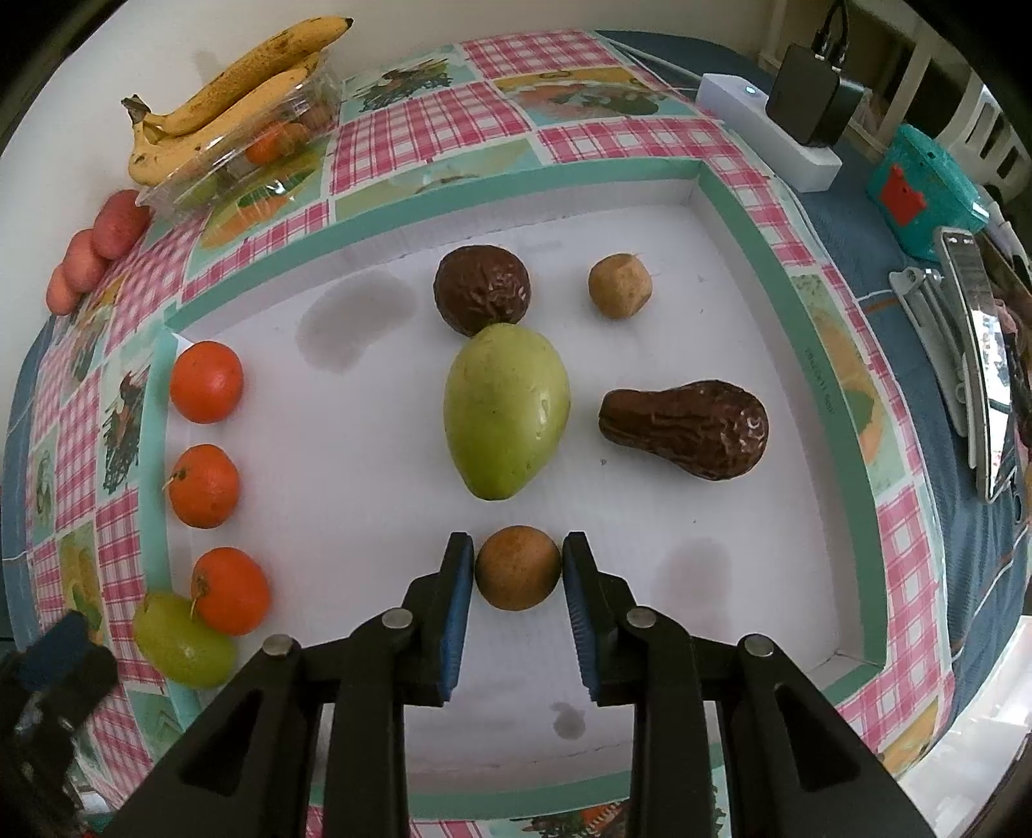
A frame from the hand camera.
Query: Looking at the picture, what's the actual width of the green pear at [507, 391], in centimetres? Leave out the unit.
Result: 3.6
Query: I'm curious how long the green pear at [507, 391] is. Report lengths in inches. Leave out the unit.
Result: 2.0
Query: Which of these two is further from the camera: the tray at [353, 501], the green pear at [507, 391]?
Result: tray
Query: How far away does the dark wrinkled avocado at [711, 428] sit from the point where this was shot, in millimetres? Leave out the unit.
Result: 105
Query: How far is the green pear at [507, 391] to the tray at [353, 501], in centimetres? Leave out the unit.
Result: 7.6
